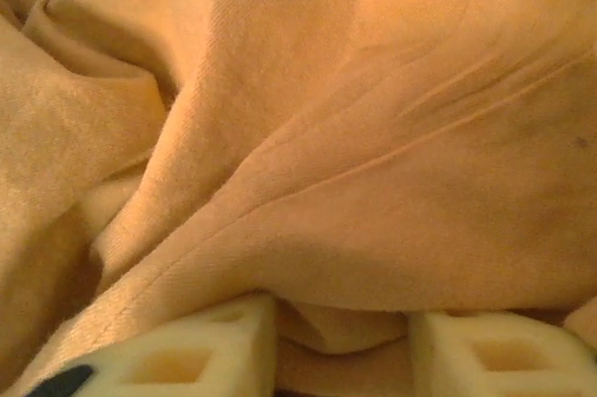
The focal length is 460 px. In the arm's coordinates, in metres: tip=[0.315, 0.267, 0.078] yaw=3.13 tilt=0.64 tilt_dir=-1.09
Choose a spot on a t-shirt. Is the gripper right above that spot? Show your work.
T-shirt: pixel (405, 113)
Spot straight below the gripper: (343, 311)
Error right in the picture ≈ 0.017 m
Error up in the picture ≈ 0.037 m
Picture right, in the arm's axes = (cos(yaw), sin(yaw)) = (cos(3.13), sin(3.13)) = (-1.000, 0.012)
Picture up, in the arm's axes = (-sin(yaw), cos(yaw)) = (-0.012, -1.000)
Move = error right × picture right + error up × picture up = 0.017 × (-1.000, 0.012) + 0.037 × (-0.012, -1.000) = (-0.017, -0.037) m
Goal = tip + move = (0.315, 0.267) + (-0.017, -0.037) = (0.298, 0.230) m
Distance to move = √((-0.017)² + (-0.037)²) = 0.041 m
Lined up (within 0.02 m)? 0.041 ≥ 0.02, so no
